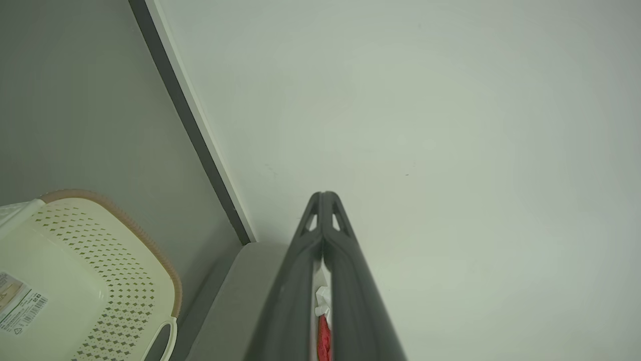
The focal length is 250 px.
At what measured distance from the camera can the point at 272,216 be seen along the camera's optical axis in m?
0.792

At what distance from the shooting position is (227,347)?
52.0cm

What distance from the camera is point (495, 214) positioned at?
650 mm

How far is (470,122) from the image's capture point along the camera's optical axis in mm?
562

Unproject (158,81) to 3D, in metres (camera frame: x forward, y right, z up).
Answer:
(0.601, -0.415, 0.281)

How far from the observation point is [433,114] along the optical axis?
0.582 metres

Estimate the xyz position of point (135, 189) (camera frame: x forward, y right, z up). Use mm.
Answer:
(533, -419, 6)

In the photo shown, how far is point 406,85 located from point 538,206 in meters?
0.464

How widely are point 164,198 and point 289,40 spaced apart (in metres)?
0.488

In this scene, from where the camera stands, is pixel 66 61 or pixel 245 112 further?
pixel 245 112

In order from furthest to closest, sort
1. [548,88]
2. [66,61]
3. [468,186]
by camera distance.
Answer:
1. [468,186]
2. [548,88]
3. [66,61]

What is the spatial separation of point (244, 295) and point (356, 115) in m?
0.540

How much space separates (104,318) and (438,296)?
37.44 inches

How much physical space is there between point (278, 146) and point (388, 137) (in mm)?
291

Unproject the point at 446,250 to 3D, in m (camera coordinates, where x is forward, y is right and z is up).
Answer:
(0.757, 0.390, -0.185)

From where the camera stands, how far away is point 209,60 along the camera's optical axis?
54.7 cm

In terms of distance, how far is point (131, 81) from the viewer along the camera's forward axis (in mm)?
535

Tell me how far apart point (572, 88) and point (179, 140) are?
36.97 inches

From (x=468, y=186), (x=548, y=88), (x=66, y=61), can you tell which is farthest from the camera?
(x=468, y=186)

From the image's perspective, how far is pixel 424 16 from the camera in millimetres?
478

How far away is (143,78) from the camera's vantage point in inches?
22.17

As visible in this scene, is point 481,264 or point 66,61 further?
point 481,264

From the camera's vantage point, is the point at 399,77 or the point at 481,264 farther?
the point at 481,264
